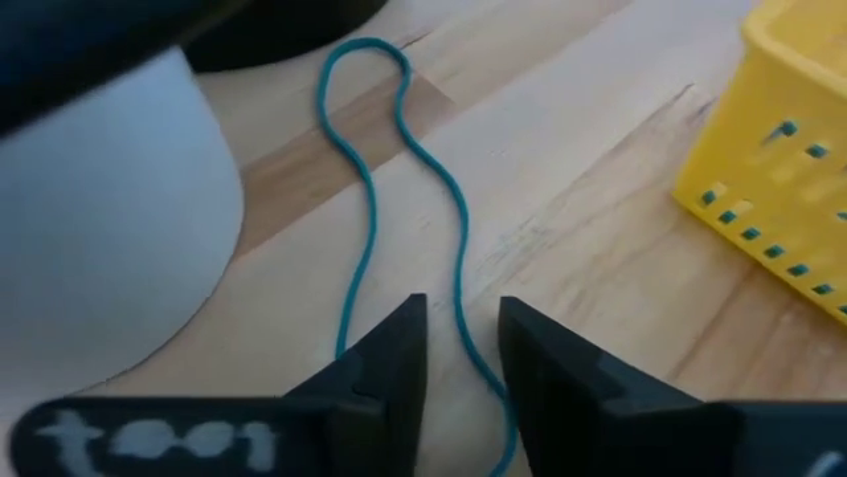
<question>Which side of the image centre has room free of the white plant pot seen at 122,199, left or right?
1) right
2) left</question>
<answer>1</answer>
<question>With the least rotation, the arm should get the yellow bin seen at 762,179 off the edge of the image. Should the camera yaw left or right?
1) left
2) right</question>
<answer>1</answer>
